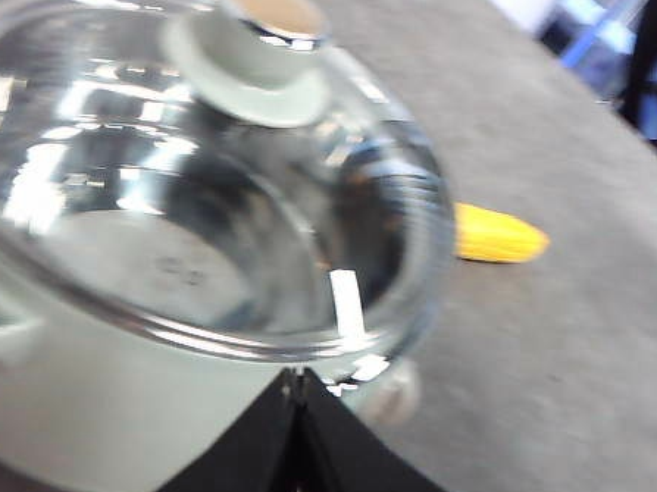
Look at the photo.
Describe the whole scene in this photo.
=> A pale pot with a clear, shiny lid fills much of the view, and a toy-like ear of corn lies behind it on a flat surface. Dark gripper fingers reach in from the bottom edge. The background at the upper right is blurry.
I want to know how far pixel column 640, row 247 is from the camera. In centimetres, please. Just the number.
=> 70.9
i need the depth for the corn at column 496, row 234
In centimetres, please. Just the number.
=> 54.3
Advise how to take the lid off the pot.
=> Grip the knob on top of the lid and lift it straight up.
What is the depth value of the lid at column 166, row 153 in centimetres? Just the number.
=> 37.9
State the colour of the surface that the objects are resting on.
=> The surface is grey.
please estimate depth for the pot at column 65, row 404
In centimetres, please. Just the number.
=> 22.8
